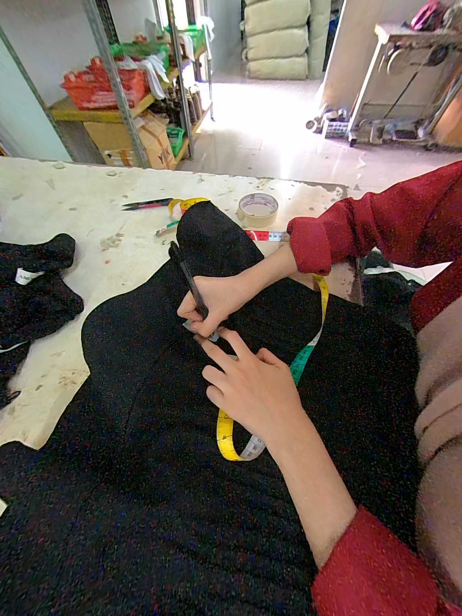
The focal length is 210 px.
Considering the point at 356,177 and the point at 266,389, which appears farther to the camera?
the point at 356,177

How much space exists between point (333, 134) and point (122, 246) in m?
2.630

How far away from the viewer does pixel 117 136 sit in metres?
1.211

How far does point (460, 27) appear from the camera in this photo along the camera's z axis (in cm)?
146.4

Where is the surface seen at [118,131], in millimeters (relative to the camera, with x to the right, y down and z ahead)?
(-650, -1019, 1190)

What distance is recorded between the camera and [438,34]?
59.27 inches

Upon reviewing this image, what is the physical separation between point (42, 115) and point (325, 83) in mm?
2330

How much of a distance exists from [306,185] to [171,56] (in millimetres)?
1979

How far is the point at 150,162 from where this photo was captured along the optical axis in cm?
137.6

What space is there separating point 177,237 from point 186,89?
240.4 cm

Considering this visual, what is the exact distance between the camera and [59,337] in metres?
0.308

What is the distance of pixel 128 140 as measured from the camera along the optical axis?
123.0 cm

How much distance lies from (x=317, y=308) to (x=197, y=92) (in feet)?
8.747

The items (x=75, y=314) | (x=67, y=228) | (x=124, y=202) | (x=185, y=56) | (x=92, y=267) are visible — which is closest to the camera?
(x=75, y=314)

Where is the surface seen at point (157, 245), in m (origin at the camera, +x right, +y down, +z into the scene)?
(-0.146, -0.124, 0.407)

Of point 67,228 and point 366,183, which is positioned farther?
point 366,183

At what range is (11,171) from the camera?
55.1 cm

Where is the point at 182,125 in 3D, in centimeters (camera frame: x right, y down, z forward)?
(-47.5, -180.1, 203.5)

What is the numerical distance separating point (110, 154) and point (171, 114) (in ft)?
3.168

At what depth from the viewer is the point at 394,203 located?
0.279 metres

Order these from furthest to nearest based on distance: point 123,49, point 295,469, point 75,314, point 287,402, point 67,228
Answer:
1. point 123,49
2. point 67,228
3. point 75,314
4. point 287,402
5. point 295,469

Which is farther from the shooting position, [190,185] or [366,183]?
[366,183]

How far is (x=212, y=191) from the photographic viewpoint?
49.1 cm
